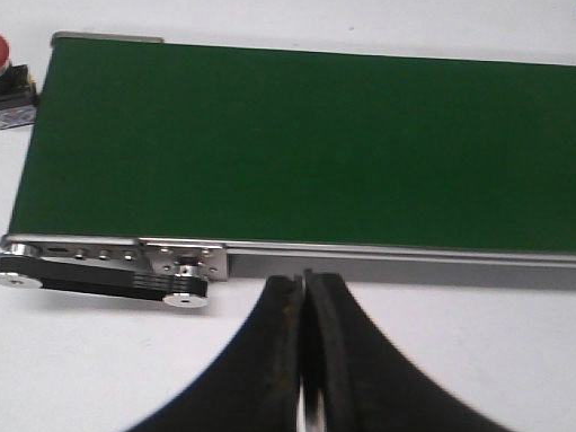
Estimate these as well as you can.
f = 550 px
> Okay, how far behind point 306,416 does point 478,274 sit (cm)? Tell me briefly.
29.0 centimeters, approximately.
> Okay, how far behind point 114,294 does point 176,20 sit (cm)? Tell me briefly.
13.6 centimeters, approximately.
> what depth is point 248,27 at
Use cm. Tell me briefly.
It's roughly 49.2 centimeters from the lens.
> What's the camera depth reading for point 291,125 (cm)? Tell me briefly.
Roughly 37.0 centimeters from the viewpoint.
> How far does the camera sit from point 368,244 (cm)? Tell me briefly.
Estimated at 33.8 centimeters.
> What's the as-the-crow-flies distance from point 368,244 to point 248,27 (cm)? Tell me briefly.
25.7 centimeters
